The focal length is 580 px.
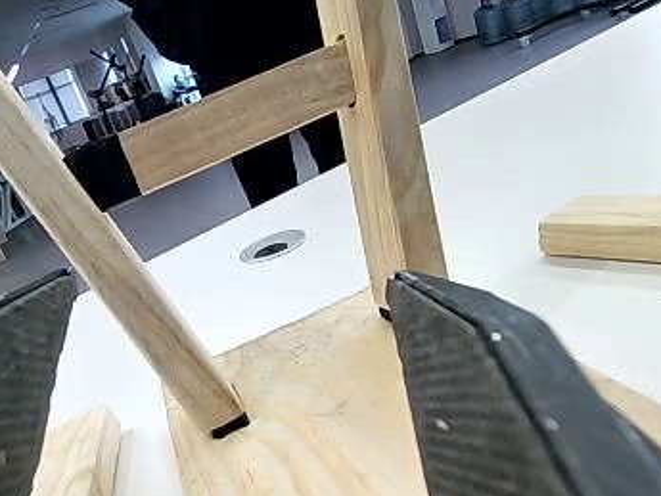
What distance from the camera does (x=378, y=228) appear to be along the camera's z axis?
24.5cm

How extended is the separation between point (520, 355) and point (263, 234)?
45.6cm

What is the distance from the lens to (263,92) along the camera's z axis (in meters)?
0.23

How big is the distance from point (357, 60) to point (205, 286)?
25.8cm

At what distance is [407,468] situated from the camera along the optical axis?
173 mm

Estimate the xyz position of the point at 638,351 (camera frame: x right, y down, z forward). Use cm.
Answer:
(11.5, 3.9, 24.1)

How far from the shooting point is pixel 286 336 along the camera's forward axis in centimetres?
27.2

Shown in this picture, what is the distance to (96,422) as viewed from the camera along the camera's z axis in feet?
0.85

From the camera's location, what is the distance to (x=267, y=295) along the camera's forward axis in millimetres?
391

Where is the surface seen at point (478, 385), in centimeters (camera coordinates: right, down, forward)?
(1.7, 1.6, 7.1)

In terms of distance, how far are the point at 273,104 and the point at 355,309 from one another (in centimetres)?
10.5

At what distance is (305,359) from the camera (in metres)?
0.25

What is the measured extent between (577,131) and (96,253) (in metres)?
0.44

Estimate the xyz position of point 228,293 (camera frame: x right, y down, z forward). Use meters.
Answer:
(-0.074, 0.033, 0.414)

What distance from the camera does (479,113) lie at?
0.66 metres

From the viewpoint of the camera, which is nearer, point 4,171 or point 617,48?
point 4,171

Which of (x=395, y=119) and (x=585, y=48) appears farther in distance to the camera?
(x=585, y=48)

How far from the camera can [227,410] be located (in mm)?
212

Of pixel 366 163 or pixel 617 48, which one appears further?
pixel 617 48

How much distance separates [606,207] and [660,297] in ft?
0.20

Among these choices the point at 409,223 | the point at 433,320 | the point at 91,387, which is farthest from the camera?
the point at 91,387

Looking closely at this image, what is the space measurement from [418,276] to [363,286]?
0.877 feet

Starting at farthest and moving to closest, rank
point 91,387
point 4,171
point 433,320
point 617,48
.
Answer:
point 617,48
point 91,387
point 4,171
point 433,320
